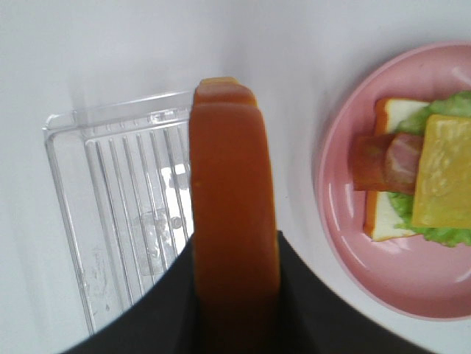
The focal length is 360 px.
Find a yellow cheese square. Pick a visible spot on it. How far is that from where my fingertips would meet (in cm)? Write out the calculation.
Where the fingertips would meet: at (233, 256), depth ≈ 12.1 cm
Yellow cheese square: at (442, 200), depth ≈ 26.9 cm
Ahead = object depth - fingertip depth = 26.9 - 12.1 = 14.8 cm
Right of the fingertips ≈ 15.3 cm
Down from the fingertips ≈ -0.2 cm
Distance = sqrt(ahead^2 + right^2 + down^2) = sqrt(14.8^2 + 15.3^2 + (-0.2)^2) = 21.3 cm
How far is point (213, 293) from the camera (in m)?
0.08
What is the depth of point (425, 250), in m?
0.31
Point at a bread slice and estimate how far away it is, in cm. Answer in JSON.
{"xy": [381, 219], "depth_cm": 28.2}
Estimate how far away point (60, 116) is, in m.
0.29
